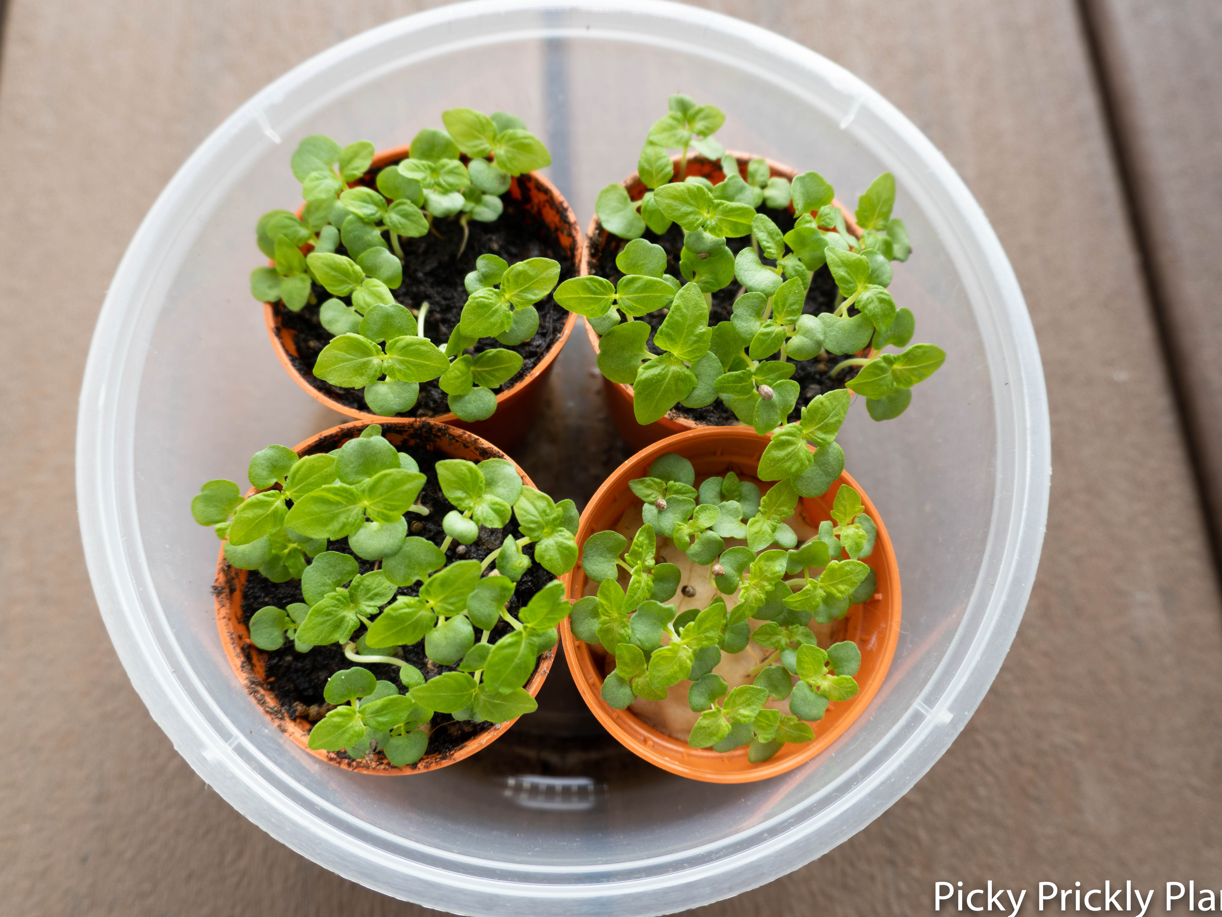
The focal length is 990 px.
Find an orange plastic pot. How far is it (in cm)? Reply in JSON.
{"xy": [859, 620], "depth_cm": 18.4}
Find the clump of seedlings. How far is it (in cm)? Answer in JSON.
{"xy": [399, 585], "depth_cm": 15.7}
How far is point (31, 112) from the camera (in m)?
0.221
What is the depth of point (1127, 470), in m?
0.215
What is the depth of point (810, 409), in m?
0.157
